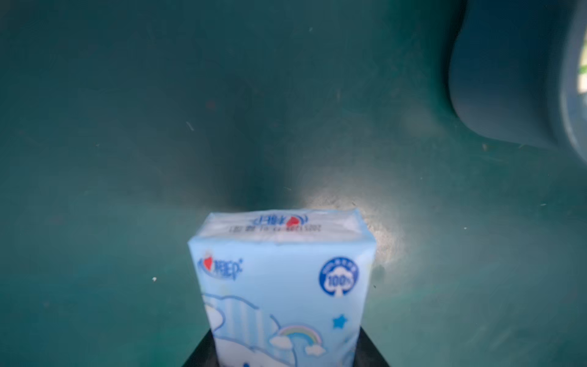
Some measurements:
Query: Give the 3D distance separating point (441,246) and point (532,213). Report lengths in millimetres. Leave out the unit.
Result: 69
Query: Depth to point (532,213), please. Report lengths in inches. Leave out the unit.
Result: 6.0
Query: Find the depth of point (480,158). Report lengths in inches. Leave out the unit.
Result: 5.4
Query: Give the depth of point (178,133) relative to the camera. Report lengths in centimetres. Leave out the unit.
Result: 12.2
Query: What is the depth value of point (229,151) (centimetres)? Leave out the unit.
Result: 12.7
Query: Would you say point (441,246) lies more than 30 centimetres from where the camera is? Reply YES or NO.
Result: NO
